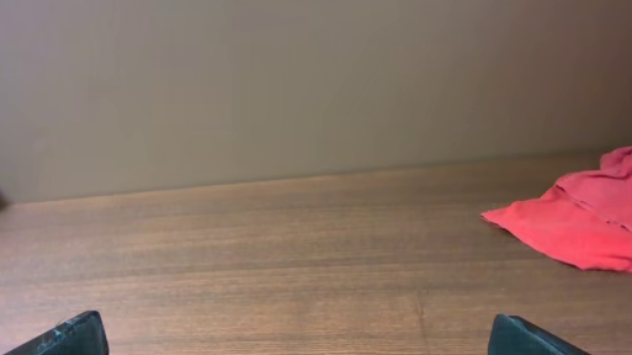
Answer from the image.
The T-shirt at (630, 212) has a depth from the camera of 43 cm.
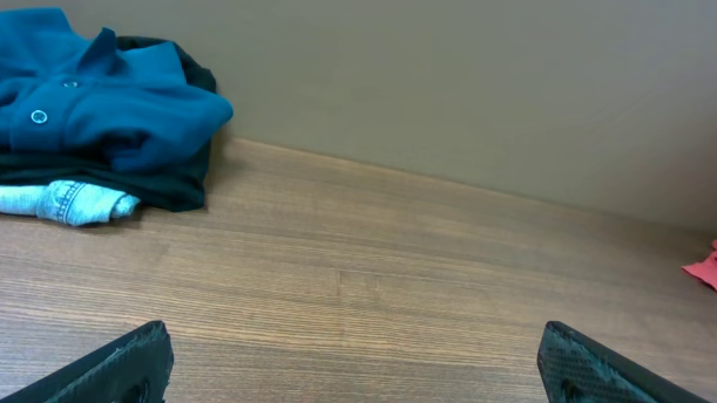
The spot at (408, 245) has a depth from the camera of 46 cm.
